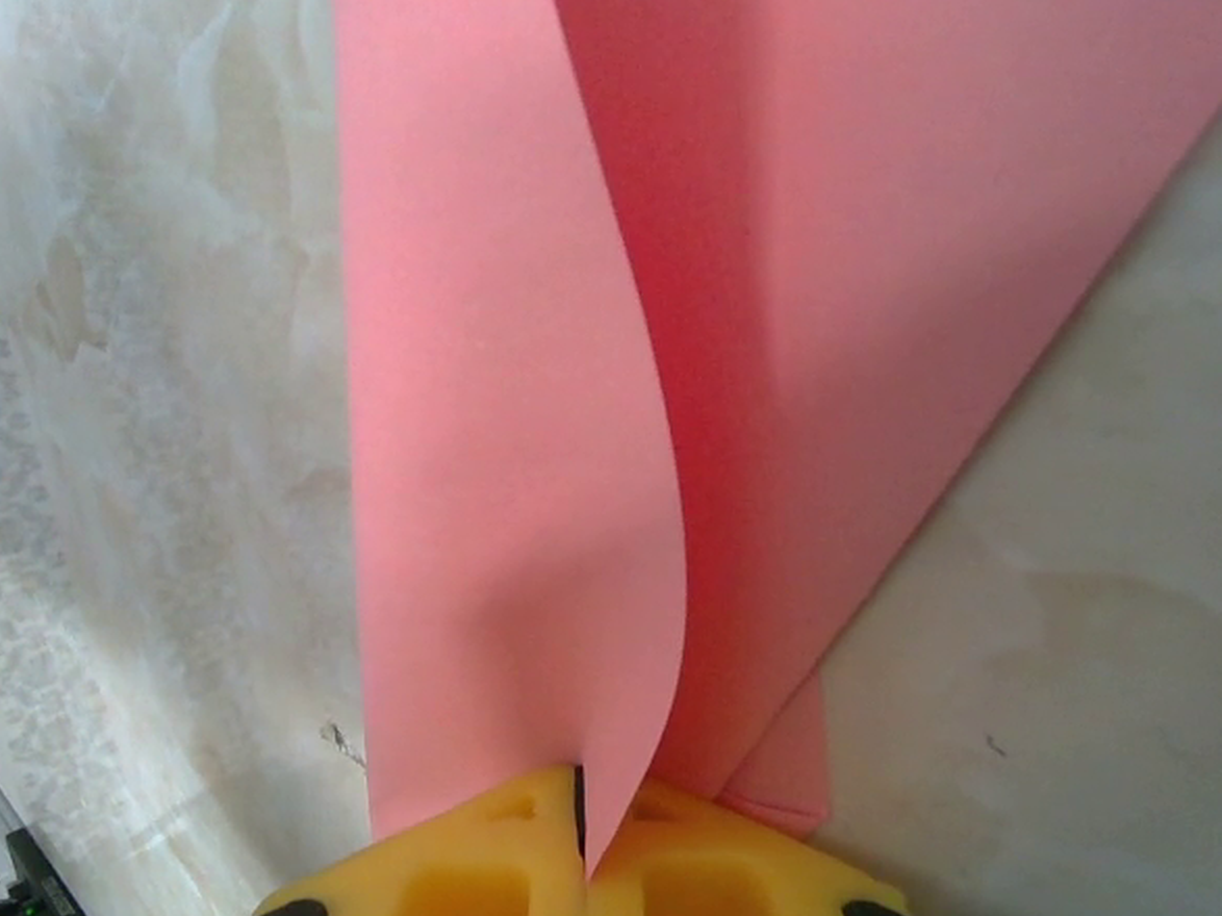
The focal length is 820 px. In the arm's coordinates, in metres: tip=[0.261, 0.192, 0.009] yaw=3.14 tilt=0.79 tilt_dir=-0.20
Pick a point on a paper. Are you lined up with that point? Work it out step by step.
Paper: at (869, 192)
Spot straight below the gripper: (604, 802)
Gap right in the image ≈ 0.027 m
Gap up in the image ≈ 0.065 m
Image right, in the arm's axes = (cos(yaw), sin(yaw)) = (cos(3.14), sin(3.14)) = (-1.000, 0.002)
Image up, in the arm's axes = (-sin(yaw), cos(yaw)) = (-0.002, -1.000)
Move = gap right × image right + gap up × image up = 0.027 × (-1.000, 0.002) + 0.065 × (-0.002, -1.000) = (-0.027, -0.065) m
New position = tip + move = (0.261, 0.192) + (-0.027, -0.065) = (0.234, 0.127) m
Distance to move = √((-0.027)² + (-0.065)²) = 0.070 m
Lined up (within 0.02 m)? 0.070 ≥ 0.02, so no
